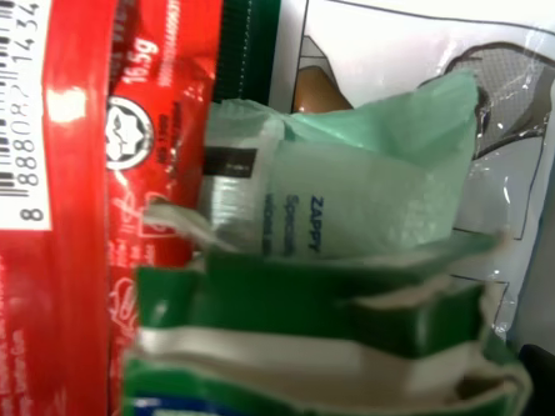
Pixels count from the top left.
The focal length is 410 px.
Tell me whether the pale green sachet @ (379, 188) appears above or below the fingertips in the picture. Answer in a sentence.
In the picture, the pale green sachet @ (379, 188) is above the fingertips.

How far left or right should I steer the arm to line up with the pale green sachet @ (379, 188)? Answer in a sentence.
With respect to the gripper tips, the lateral displacement of the pale green sachet @ (379, 188) is 0.012m to the right.

